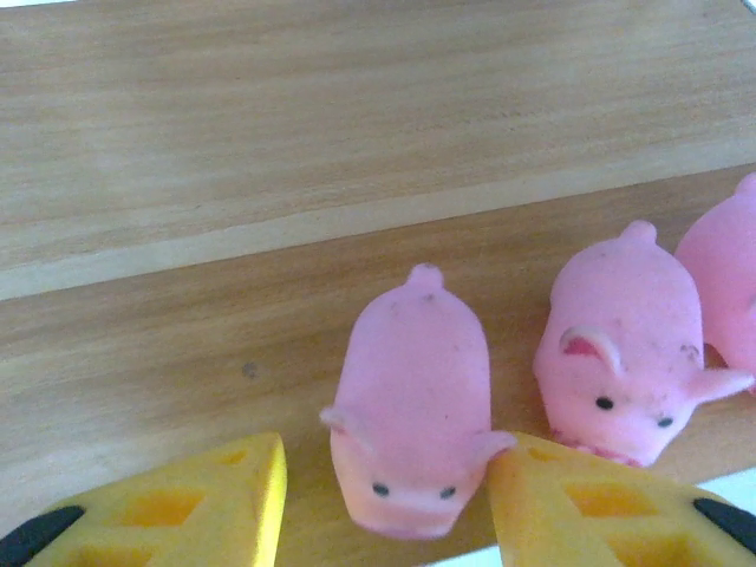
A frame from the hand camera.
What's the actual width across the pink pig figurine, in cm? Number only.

3.0

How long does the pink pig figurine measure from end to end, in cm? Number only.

4.5

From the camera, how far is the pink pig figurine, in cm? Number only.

7.9

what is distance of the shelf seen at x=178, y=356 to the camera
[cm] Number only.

10.8

